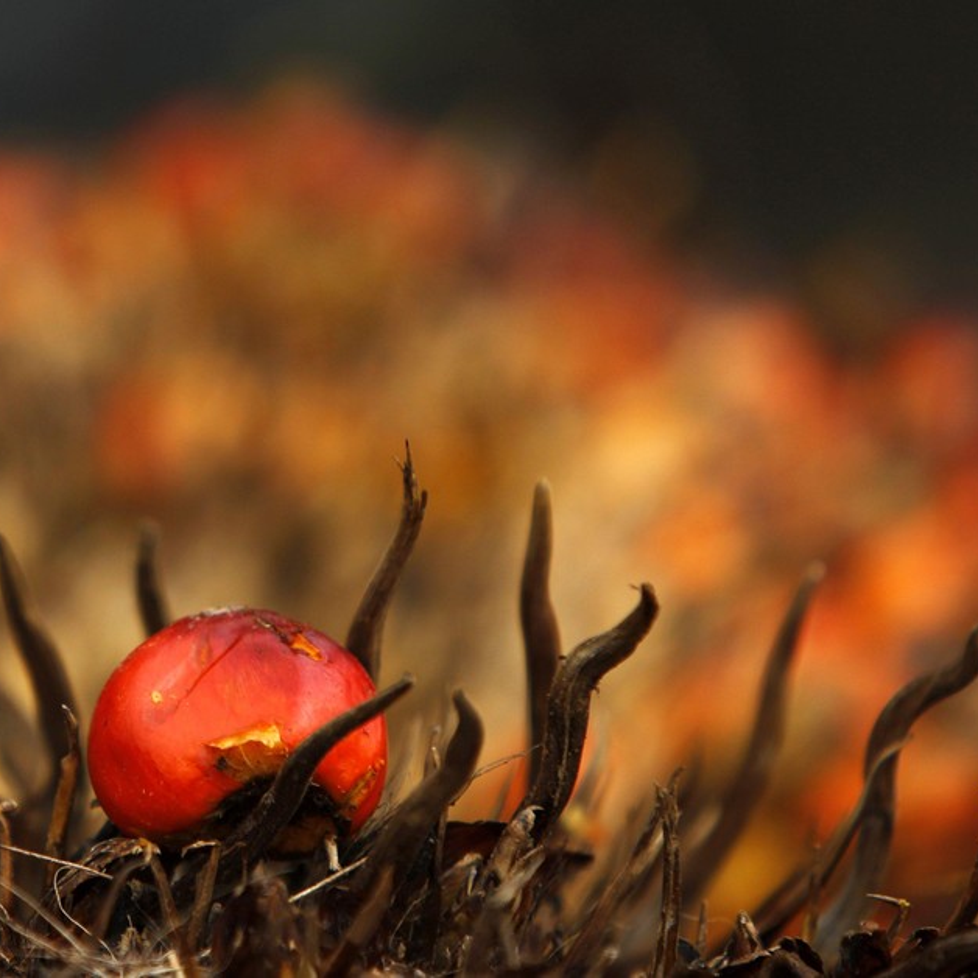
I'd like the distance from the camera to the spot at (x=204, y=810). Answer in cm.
25.2
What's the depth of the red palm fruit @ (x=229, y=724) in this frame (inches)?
9.8
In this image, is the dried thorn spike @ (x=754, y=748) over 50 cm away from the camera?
No.
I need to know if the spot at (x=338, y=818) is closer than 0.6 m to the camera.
Yes.
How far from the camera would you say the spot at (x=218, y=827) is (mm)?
255
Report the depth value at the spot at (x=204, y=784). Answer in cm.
25.0
